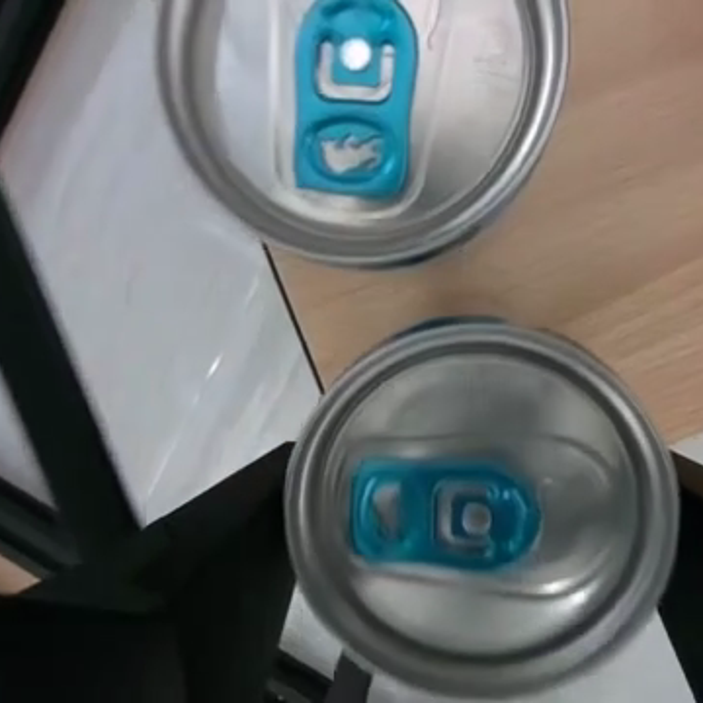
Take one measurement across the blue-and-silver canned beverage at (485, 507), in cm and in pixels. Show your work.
Real size ≈ 4.9 cm
Opposite edges: (286, 507), (676, 507)
Apparent size = 676 − 286 = 390 px
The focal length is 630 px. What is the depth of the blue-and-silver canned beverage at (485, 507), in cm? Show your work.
Depth = focal length × real size ÷ apparent size = 630 × 4.9 ÷ 390 = 7.9 cm
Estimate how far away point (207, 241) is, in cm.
26.1
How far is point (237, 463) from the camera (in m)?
0.27
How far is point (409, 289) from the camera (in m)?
0.21
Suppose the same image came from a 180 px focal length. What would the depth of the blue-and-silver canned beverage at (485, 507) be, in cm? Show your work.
Depth = focal length × real size ÷ apparent size = 180 × 4.9 ÷ 390 = 2.3 cm
